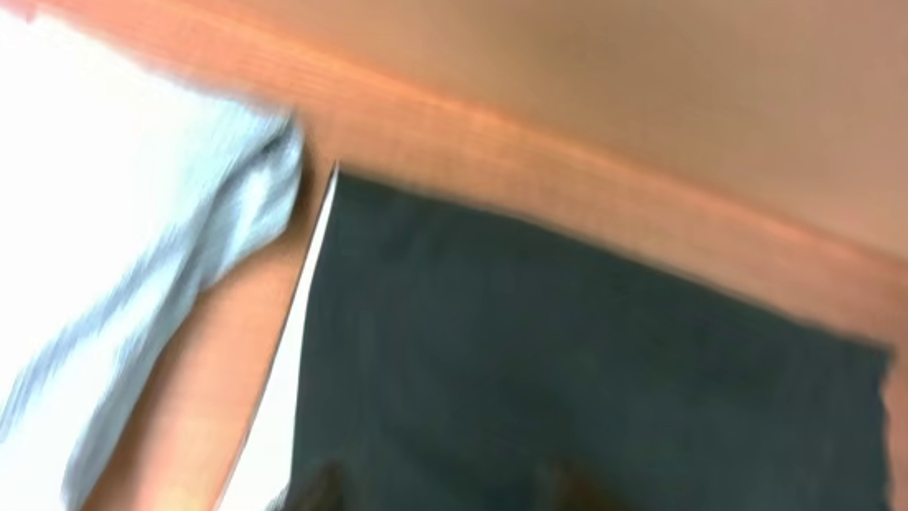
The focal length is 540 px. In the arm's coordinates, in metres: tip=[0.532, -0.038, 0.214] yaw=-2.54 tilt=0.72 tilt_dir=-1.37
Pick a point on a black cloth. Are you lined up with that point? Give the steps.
Black cloth: at (511, 355)
Where the gripper would land, going straight down: (318, 426)
Offset right in the image ≈ 0.124 m
Offset up in the image ≈ 0.045 m
Image right, in the arm's axes = (cos(yaw), sin(yaw)) = (cos(-2.54), sin(-2.54)) = (-0.824, -0.566)
Image up, in the arm's axes = (-sin(yaw), cos(yaw)) = (0.566, -0.824)
Move = offset right × image right + offset up × image up = 0.124 × (-0.824, -0.566) + 0.045 × (0.566, -0.824) = (-0.077, -0.107) m
Goal = tip + move = (0.532, -0.038) + (-0.077, -0.107) = (0.455, -0.145) m
Length of the move = √((-0.077)² + (-0.107)²) = 0.132 m
Lined up (within 0.02 m)? 0.132 ≥ 0.02, so no
